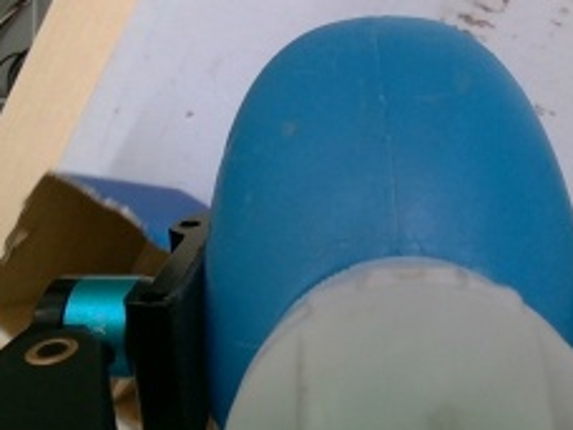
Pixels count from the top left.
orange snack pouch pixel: not in the image
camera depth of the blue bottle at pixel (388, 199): 8 cm
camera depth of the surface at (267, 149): 9 cm
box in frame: yes
